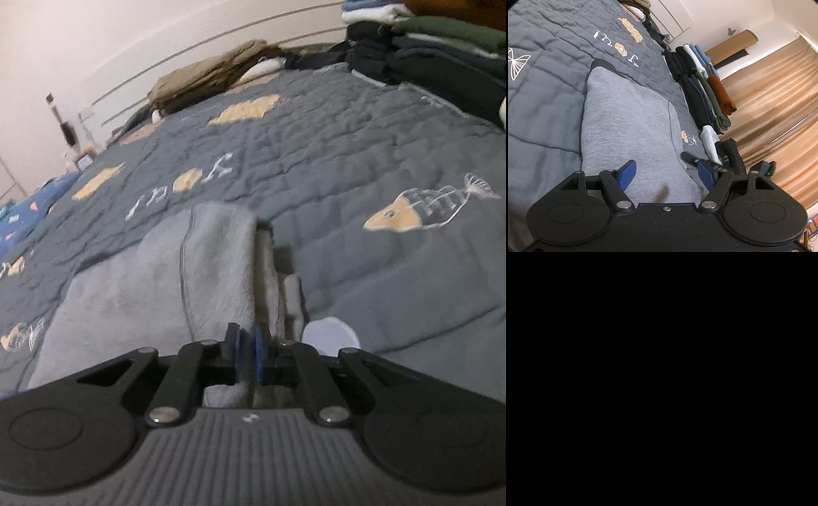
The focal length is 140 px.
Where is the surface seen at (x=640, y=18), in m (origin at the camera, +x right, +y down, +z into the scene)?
(-0.253, -1.065, 1.098)

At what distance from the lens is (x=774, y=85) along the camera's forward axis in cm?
136.3

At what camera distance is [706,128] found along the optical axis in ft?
2.194

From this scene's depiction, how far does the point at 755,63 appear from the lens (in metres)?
1.611

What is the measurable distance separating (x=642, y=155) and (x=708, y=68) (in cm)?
80.7

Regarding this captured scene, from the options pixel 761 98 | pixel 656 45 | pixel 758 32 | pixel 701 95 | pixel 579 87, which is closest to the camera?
pixel 579 87

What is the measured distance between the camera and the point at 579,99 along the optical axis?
19.2 centimetres

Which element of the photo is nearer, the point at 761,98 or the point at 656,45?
the point at 656,45

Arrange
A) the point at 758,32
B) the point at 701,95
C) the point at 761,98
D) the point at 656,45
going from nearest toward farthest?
the point at 701,95, the point at 656,45, the point at 761,98, the point at 758,32

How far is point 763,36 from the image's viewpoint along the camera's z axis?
1.608m

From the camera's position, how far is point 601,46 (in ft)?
1.016

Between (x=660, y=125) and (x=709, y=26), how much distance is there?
2.149m

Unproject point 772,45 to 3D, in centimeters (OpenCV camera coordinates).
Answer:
(159.3, -124.3, 149.8)

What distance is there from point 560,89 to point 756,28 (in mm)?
2828

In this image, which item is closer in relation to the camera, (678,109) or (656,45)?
(678,109)

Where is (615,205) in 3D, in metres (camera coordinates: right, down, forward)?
(-0.025, 0.038, 0.061)

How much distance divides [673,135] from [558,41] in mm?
307

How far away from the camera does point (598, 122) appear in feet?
0.530

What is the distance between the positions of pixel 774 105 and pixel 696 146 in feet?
4.763

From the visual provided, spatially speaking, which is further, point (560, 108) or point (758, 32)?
point (758, 32)

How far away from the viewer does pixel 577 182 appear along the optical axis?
81 millimetres

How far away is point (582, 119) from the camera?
18.2cm

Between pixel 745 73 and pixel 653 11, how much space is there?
1.421m
